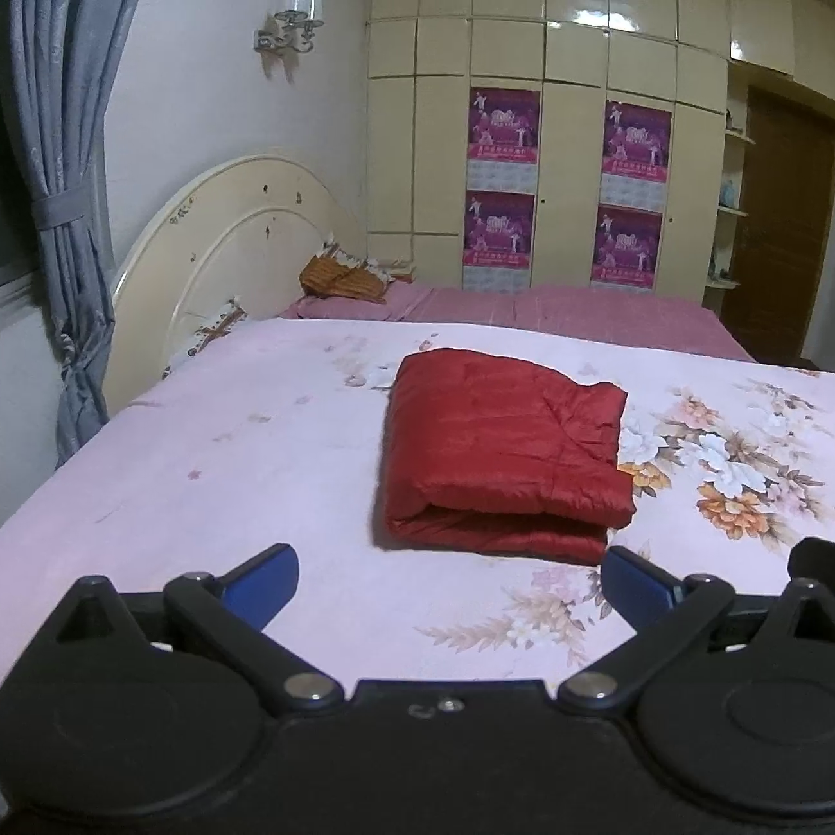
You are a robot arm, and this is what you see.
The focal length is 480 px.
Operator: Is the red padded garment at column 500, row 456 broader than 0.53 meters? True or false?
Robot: False.
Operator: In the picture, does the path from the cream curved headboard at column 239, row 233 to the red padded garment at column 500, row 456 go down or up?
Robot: down
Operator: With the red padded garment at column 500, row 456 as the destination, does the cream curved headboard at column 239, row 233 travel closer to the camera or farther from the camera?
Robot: closer
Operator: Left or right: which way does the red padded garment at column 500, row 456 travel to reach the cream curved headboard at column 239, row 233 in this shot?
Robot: left
